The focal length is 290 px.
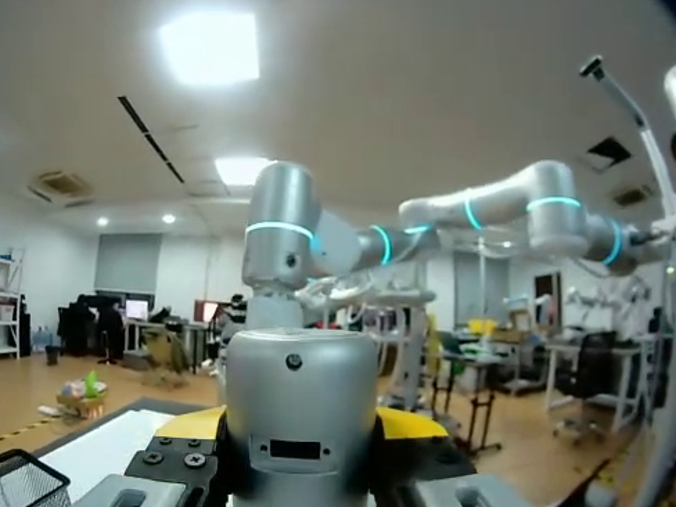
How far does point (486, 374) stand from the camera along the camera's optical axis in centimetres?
330.0

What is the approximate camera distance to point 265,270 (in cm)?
38.2

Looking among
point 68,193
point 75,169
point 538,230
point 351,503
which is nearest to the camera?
point 351,503

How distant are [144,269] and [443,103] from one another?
517.4cm

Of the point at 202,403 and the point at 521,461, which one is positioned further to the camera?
the point at 202,403

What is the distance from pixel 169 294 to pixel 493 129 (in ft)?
17.101

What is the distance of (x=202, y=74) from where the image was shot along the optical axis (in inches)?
63.27

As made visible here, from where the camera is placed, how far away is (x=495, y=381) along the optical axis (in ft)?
10.267

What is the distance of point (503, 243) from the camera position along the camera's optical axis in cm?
470.2

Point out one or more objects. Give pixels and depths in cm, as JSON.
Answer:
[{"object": "probe", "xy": [304, 468], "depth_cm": 6.4}]

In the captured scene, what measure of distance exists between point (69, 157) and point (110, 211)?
1.660 m

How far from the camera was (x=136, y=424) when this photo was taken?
1.294 ft

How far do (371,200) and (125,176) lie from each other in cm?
328.5

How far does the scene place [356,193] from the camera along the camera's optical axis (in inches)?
150.50

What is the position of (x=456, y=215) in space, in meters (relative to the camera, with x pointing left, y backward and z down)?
(-0.288, -0.671, -0.097)

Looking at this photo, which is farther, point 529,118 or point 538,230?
point 529,118

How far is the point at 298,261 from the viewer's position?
1.331ft

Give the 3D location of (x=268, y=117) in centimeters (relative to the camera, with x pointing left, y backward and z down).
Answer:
(56.6, -228.3, -118.8)
